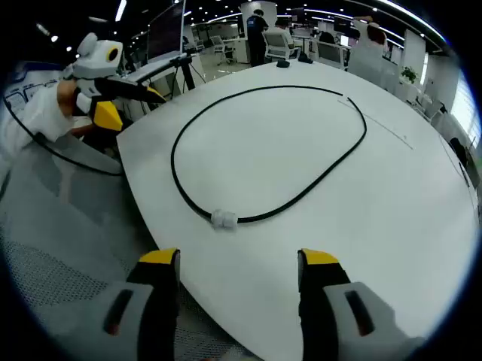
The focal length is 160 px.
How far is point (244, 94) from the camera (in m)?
0.423
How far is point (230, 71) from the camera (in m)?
2.940
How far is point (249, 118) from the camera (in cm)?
33.8
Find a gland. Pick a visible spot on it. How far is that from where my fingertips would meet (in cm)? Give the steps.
Where the fingertips would meet: pixel (245, 254), depth ~ 12.5 cm
Gland: pixel (224, 219), depth ~ 19.7 cm
Forward = object depth - fingertip depth = 19.7 - 12.5 = 7.2 cm
Right of the fingertips ~ -2.6 cm
Down from the fingertips ~ -1.3 cm
Straight-line distance = sqrt(forward**2 + right**2 + down**2) = sqrt(7.2**2 + (-2.6)**2 + (-1.3)**2) = 7.8 cm
